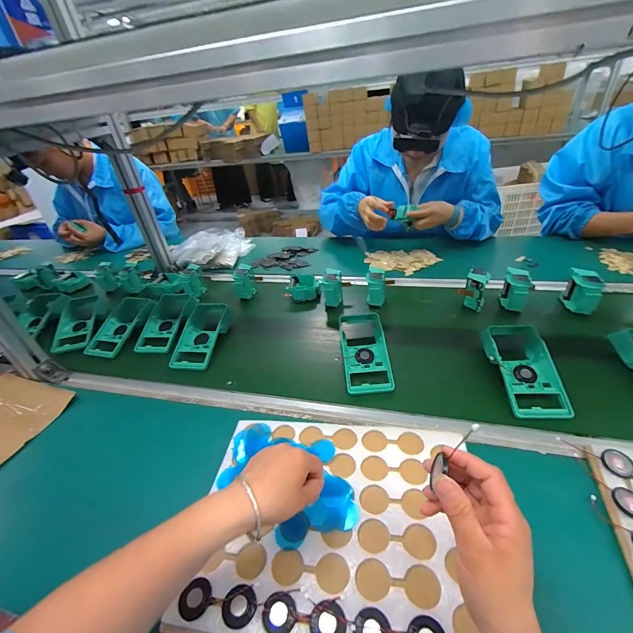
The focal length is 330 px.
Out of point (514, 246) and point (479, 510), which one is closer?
point (479, 510)

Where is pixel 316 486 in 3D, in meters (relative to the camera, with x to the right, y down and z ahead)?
(-0.001, 0.185, 0.348)

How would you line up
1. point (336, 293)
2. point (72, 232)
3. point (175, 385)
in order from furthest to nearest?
point (72, 232)
point (336, 293)
point (175, 385)

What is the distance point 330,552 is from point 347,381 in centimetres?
26.7

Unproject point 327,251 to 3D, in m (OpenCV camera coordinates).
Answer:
(0.035, -0.216, 1.102)

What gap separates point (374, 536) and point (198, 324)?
1.874 ft

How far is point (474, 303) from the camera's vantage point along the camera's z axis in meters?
0.721

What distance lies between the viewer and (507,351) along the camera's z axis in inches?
24.52

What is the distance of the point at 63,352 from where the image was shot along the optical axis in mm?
754

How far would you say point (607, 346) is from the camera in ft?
1.916

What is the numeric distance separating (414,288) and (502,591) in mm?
625

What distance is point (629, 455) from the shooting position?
42.1cm

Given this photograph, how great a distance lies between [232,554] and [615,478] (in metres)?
0.467

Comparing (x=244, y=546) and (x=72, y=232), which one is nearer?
(x=244, y=546)

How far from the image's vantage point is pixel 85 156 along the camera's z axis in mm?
1204

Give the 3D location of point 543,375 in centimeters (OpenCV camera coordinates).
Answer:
(37.3, 9.9, 54.2)

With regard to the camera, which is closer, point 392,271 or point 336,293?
point 336,293

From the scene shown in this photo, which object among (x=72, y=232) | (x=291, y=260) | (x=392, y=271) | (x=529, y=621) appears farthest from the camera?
(x=72, y=232)

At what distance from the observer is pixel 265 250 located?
3.928ft

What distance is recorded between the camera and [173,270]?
105.0 cm

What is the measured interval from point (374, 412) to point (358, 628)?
0.274m

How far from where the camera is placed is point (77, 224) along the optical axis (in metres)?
1.250

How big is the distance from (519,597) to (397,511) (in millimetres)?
157
